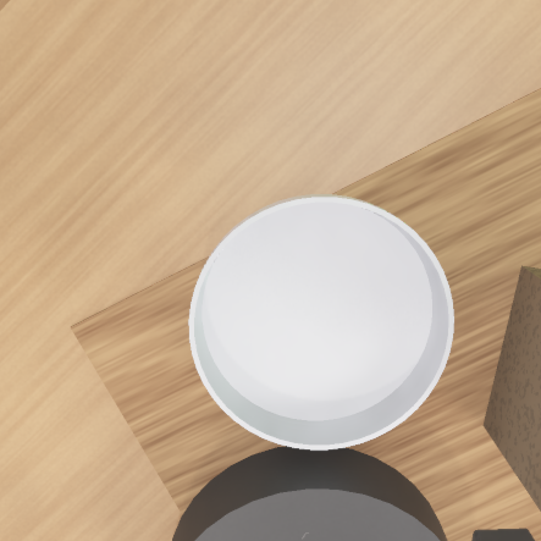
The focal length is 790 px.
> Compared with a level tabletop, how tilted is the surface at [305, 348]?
~0 deg
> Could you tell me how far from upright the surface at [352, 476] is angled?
~0 deg
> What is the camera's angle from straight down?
~14 deg
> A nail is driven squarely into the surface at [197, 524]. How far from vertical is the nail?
~90 deg
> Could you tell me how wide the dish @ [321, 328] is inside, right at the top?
~2 in
